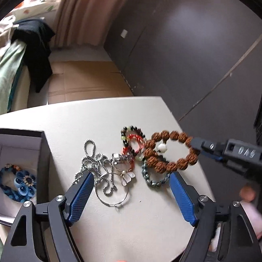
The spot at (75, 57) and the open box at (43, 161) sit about 134.9 centimetres from each other.
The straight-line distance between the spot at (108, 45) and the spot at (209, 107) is 137.0 centimetres.
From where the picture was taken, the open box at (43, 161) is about 12.1 centimetres away.
